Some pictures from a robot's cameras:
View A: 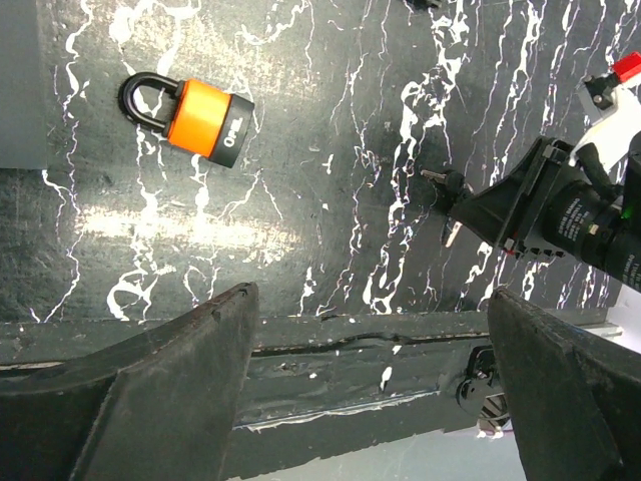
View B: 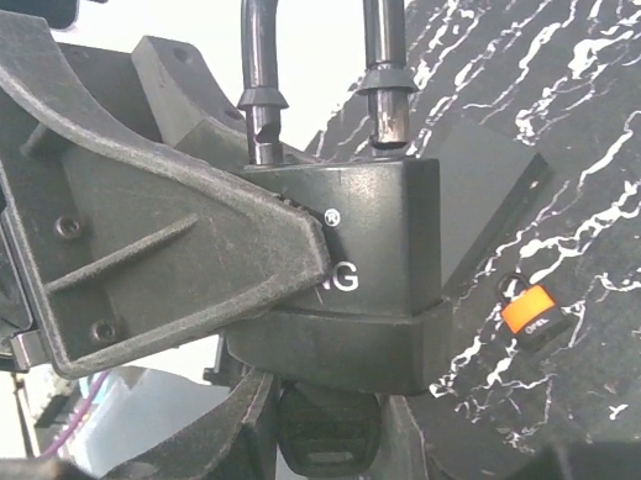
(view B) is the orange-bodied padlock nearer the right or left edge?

right

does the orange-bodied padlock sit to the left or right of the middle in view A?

left

